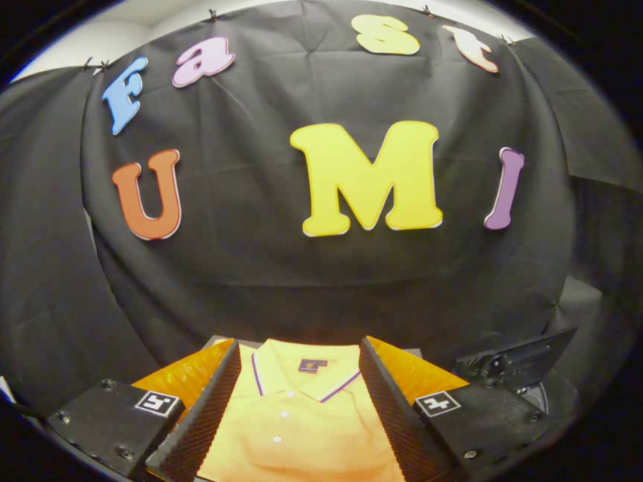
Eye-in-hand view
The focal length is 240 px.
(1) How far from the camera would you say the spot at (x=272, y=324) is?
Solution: Approximately 71.9 centimeters
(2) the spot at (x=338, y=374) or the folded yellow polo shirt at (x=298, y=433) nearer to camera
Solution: The folded yellow polo shirt at (x=298, y=433)
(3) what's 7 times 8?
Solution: it's 56
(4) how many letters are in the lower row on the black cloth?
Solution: there are three letters in the lower row.
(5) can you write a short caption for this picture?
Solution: a robot gripper faces a folded polo in front of a black curtain decorated with colorful letters.
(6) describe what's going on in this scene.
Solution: a wide-angle camera looks past two dark gripper fingers at a neatly folded collared top. behind it hangs a black cloth backdrop with big colorful letters stuck on it. a bit of white wall shows above the cloth.
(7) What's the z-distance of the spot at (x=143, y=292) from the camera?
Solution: Approximately 71.0 centimeters
